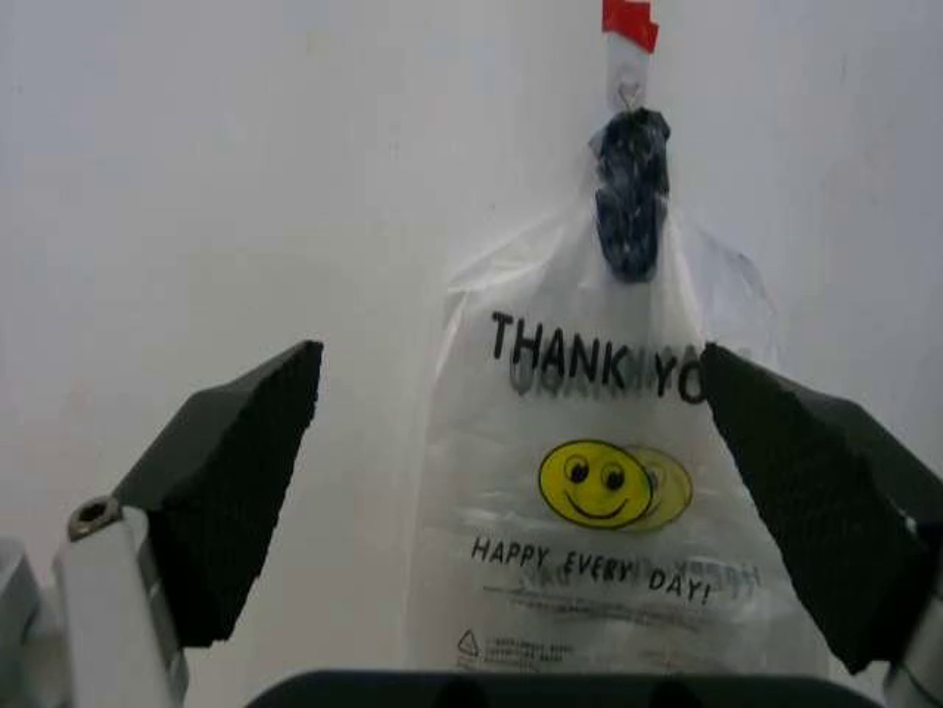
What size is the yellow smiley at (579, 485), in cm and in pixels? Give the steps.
True size ≈ 10.5 cm
Endpoints: (540, 485), (650, 485)
Size in pixels = 650 − 540 = 110 px
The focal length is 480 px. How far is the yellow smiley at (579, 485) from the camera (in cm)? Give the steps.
Distance = focal length × true size ÷ size in pixels = 480 × 10.5 ÷ 110 = 45.8 cm
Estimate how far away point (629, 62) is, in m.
0.451
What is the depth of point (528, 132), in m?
0.432
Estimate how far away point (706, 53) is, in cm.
47.2
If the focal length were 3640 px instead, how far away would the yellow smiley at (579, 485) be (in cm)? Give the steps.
Distance = focal length × true size ÷ size in pixels = 3640 × 10.5 ÷ 110 = 347.5 cm
